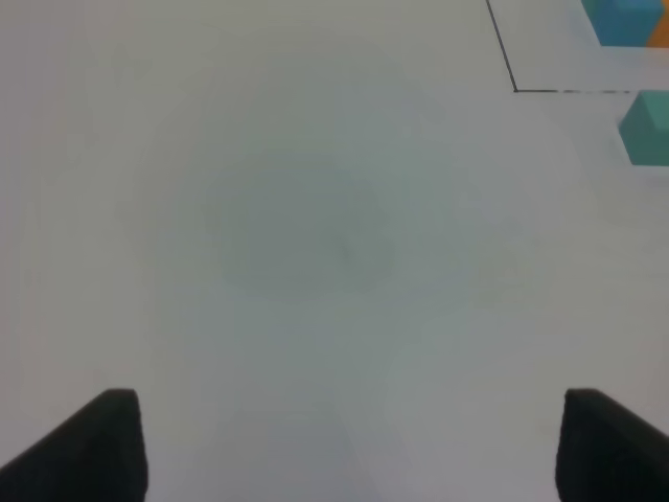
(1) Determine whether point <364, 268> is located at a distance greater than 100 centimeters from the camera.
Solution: nope
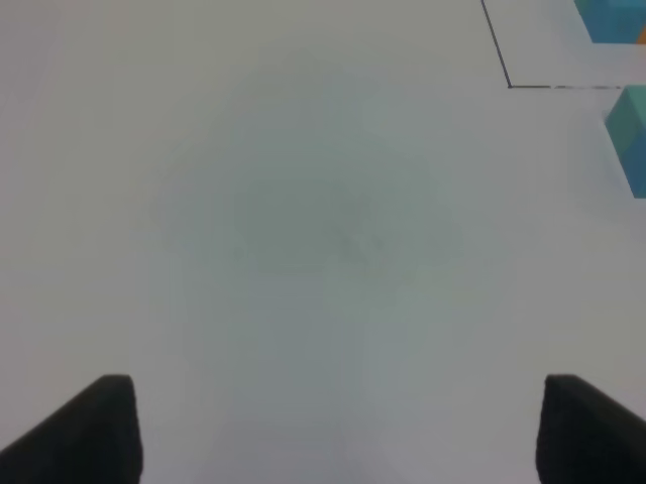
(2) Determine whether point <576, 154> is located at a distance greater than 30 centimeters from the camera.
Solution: yep
